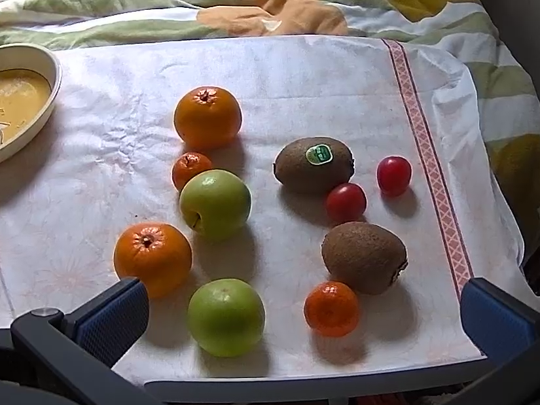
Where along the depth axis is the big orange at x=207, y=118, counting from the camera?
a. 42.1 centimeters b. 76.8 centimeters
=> a
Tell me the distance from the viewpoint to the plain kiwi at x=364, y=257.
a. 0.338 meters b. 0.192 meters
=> a
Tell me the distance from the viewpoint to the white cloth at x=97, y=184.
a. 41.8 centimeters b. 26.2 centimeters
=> a
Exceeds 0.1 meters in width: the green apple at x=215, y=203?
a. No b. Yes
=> a
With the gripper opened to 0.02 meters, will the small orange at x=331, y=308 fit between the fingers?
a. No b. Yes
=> a
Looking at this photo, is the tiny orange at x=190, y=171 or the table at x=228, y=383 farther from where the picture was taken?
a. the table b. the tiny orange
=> b
